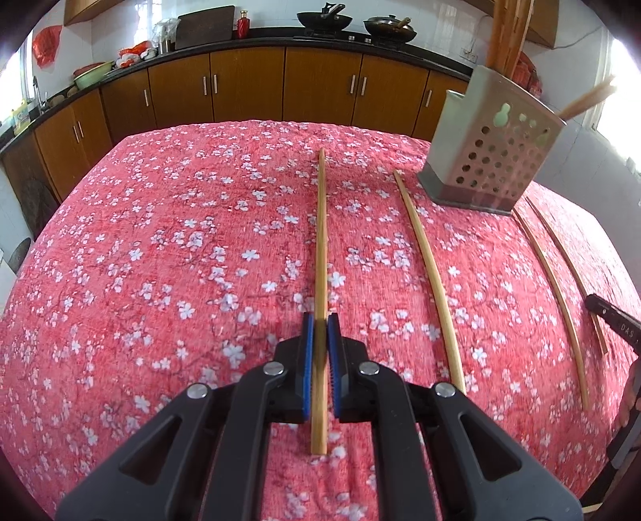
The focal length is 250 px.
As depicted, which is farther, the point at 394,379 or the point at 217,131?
the point at 217,131

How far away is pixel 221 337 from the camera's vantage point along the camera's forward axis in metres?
0.116

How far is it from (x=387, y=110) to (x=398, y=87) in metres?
0.147

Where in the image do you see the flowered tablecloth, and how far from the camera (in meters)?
(160, 280), 0.131 meters

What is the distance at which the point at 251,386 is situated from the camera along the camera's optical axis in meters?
0.068

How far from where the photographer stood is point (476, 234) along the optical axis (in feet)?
0.626

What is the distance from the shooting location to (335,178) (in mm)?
217

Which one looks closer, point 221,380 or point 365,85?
point 221,380

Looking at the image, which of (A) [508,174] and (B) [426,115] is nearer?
(A) [508,174]

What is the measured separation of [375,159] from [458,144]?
0.102 metres

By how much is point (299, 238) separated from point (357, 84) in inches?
48.06

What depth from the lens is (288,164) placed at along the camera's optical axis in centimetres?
22.6

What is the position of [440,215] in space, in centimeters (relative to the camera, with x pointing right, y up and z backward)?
(11.0, 4.2, -20.2)

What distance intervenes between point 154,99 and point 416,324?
1.515 m

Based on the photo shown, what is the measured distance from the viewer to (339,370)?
7.9 centimetres

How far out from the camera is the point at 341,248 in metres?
0.163

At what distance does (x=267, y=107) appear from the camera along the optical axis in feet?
3.489

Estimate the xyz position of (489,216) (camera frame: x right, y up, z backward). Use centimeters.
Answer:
(18.5, 4.9, -21.8)
